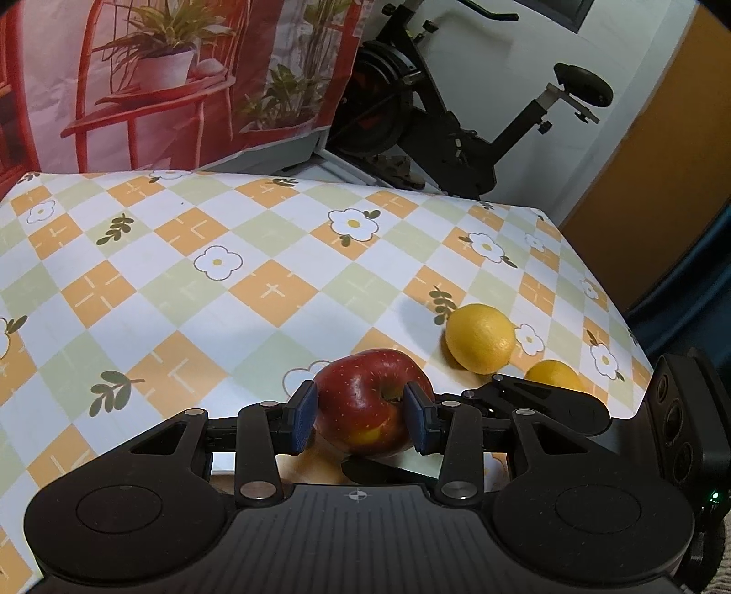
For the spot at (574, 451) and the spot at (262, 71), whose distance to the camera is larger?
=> spot at (262, 71)
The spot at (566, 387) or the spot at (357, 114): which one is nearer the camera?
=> spot at (566, 387)
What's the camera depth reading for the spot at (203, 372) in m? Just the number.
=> 0.219
